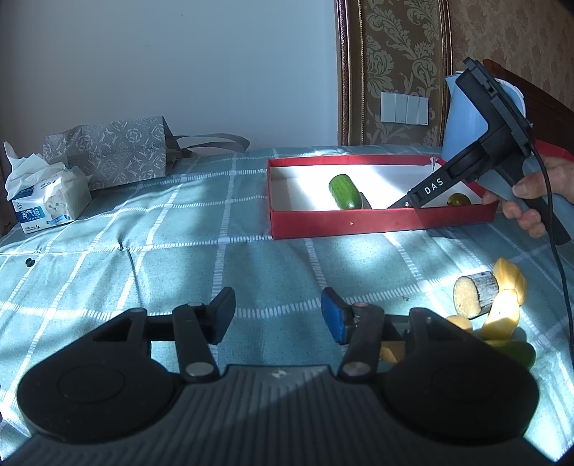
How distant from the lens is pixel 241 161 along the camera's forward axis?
531 mm

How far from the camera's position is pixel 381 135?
2.314 feet

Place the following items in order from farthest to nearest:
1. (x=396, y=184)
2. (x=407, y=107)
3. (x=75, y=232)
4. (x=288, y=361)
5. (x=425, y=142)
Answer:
(x=425, y=142) → (x=407, y=107) → (x=396, y=184) → (x=75, y=232) → (x=288, y=361)

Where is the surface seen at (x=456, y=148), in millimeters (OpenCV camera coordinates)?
(388, -172, 468)

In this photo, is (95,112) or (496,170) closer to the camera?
(496,170)

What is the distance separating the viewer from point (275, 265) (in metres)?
0.244

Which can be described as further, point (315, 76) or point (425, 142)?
point (425, 142)

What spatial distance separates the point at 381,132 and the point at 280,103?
0.301 meters

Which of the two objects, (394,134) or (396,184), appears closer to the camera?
(396,184)

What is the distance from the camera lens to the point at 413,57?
23.48 inches

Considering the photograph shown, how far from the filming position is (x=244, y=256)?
256 mm

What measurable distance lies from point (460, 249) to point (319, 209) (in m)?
0.179

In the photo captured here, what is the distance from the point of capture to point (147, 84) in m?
0.609

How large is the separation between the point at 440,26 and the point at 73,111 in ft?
3.900

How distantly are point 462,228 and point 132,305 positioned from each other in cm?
37.8

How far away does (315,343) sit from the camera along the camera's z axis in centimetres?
16.9

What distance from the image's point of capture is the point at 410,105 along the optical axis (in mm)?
663

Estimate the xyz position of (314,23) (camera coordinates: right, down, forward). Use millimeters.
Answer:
(98, -555, 565)

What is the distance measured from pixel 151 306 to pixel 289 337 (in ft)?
0.379

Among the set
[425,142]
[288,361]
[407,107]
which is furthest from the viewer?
[425,142]

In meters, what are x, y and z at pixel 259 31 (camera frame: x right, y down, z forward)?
(-0.052, -0.523, 0.573)

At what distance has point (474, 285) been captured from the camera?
0.518 feet

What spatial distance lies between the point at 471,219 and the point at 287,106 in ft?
1.832
